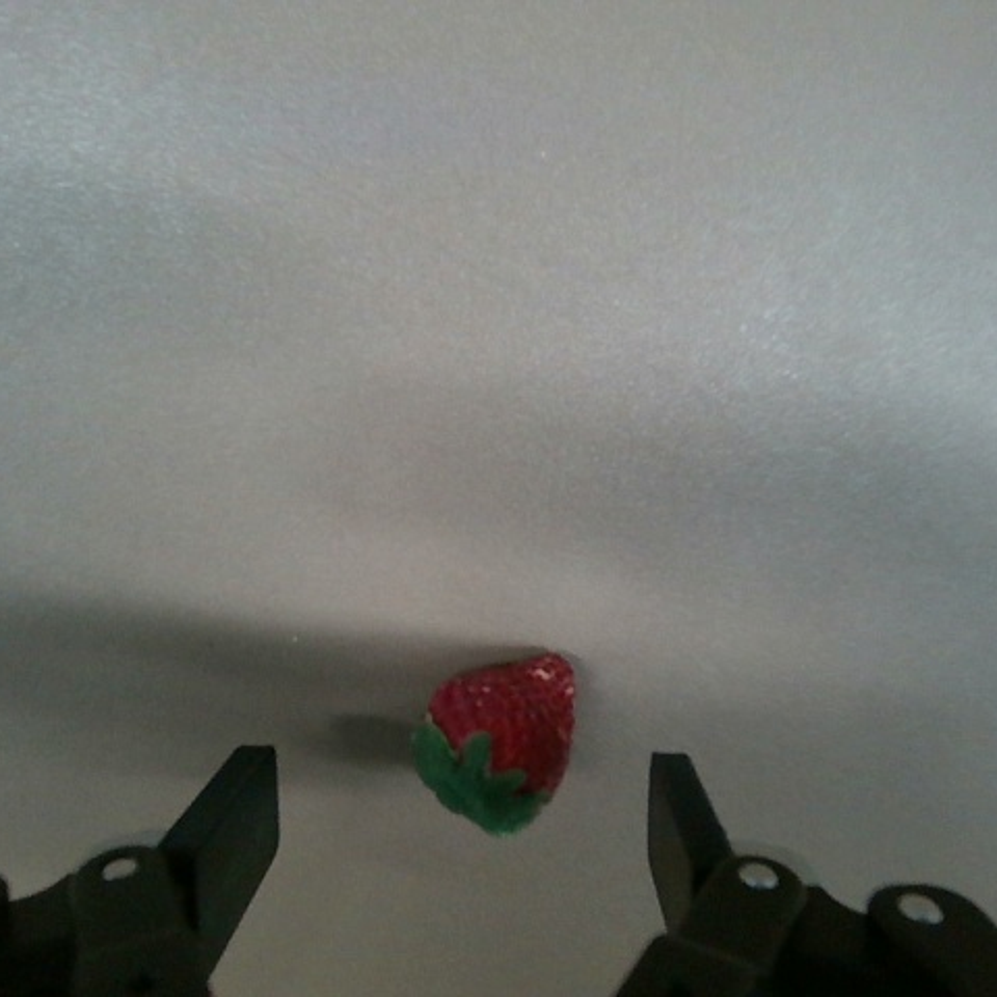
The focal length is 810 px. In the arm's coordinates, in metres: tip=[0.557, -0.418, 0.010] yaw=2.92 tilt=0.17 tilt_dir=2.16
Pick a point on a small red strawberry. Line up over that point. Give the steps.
Small red strawberry: at (495, 732)
Spot straight below the gripper: (462, 811)
Error right in the picture: about 0.007 m
Error up in the picture: about 0.020 m
Picture right, in the arm's axes = (cos(yaw), sin(yaw)) = (cos(2.92), sin(2.92)) = (-0.976, 0.220)
Picture up, in the arm's axes = (-sin(yaw), cos(yaw)) = (-0.220, -0.976)
Move = error right * picture right + error up * picture up = 0.007 * (-0.976, 0.220) + 0.020 * (-0.220, -0.976) = (-0.011, -0.018) m
New position = tip + move = (0.557, -0.418) + (-0.011, -0.018) = (0.546, -0.436) m
Length of the move = sqrt((-0.011)^2 + (-0.018)^2) = 0.021 m
Lined up already (within 0.02 m)? 0.021 >= 0.02, so no
